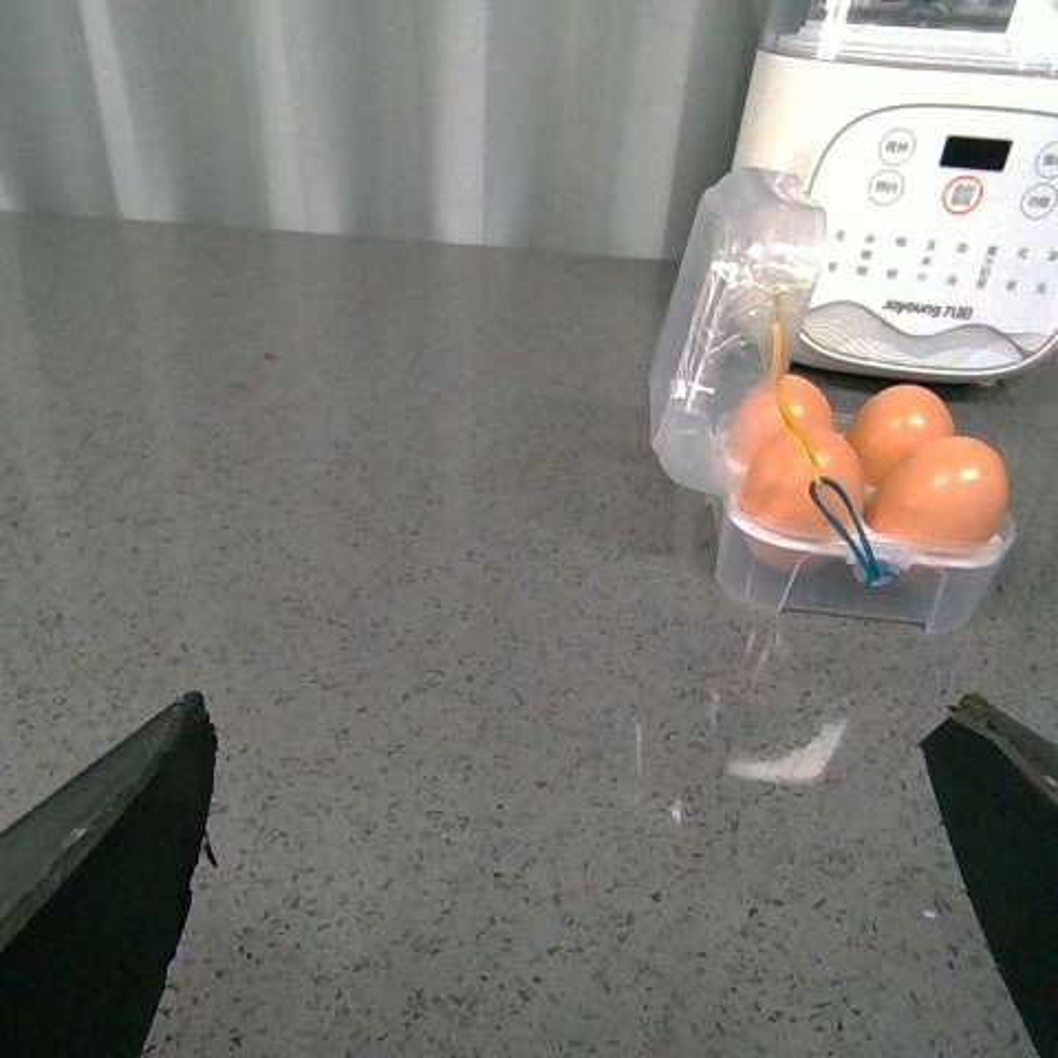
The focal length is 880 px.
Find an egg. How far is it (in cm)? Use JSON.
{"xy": [942, 501], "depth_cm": 30.2}
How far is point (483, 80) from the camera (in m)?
0.70
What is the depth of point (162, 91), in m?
0.72
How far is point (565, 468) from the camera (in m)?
0.42
